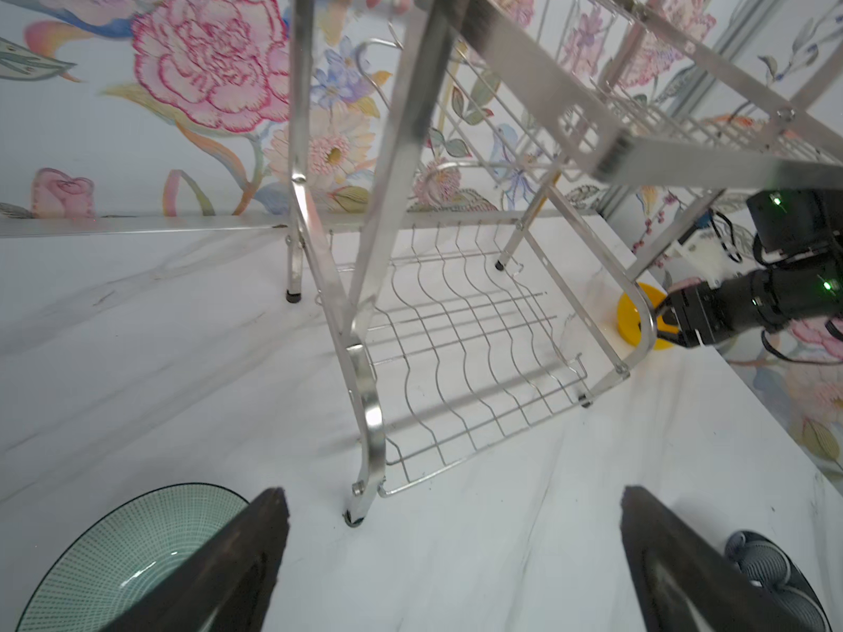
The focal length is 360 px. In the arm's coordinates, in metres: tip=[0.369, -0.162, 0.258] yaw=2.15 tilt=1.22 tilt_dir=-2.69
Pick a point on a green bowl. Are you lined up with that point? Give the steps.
Green bowl: at (153, 532)
Where the gripper would land if lowered vertically: (344, 601)
Gap right in the image: about -0.131 m
Gap up in the image: about 0.028 m
Image right, in the arm's axes = (cos(yaw), sin(yaw)) = (cos(2.15), sin(2.15)) = (-0.547, 0.837)
Image up, in the arm's axes = (-sin(yaw), cos(yaw)) = (-0.837, -0.547)
Move = gap right * image right + gap up * image up = -0.131 * (-0.547, 0.837) + 0.028 * (-0.837, -0.547) = (0.048, -0.125) m
New position = tip + move = (0.369, -0.162) + (0.048, -0.125) = (0.417, -0.287) m
Distance to move = sqrt(0.048^2 + (-0.125)^2) = 0.134 m
Lined up (within 0.02 m)? 0.134 >= 0.02, so no
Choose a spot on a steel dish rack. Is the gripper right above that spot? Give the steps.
Steel dish rack: at (437, 304)
Where the gripper would land if lowered vertically: (344, 601)
Gap right in the image: about 0.064 m
Gap up in the image: about 0.299 m
Image right, in the arm's axes = (cos(yaw), sin(yaw)) = (cos(2.15), sin(2.15)) = (-0.547, 0.837)
Image up, in the arm's axes = (-sin(yaw), cos(yaw)) = (-0.837, -0.547)
Move = gap right * image right + gap up * image up = 0.064 * (-0.547, 0.837) + 0.299 * (-0.837, -0.547) = (-0.285, -0.110) m
New position = tip + move = (0.369, -0.162) + (-0.285, -0.110) = (0.084, -0.272) m
Distance to move = sqrt((-0.285)^2 + (-0.110)^2) = 0.305 m
Lined up (within 0.02 m)? 0.305 >= 0.02, so no
